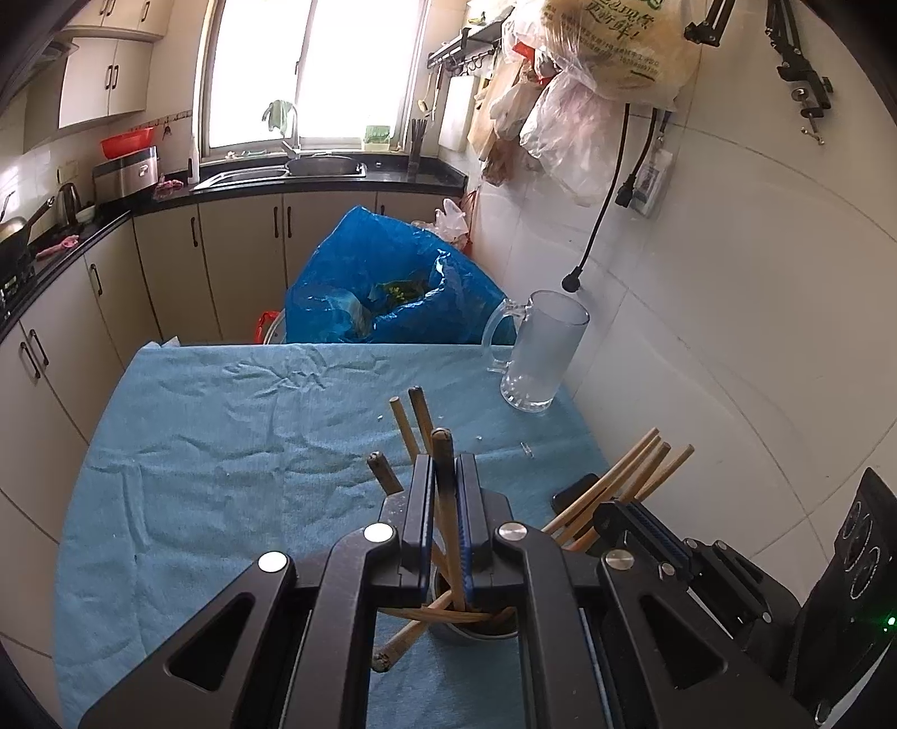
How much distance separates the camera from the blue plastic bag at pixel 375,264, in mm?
~705 mm
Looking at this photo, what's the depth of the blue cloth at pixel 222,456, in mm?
~323 mm
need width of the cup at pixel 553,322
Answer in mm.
~118 mm
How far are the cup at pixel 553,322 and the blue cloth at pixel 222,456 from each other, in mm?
~410 mm
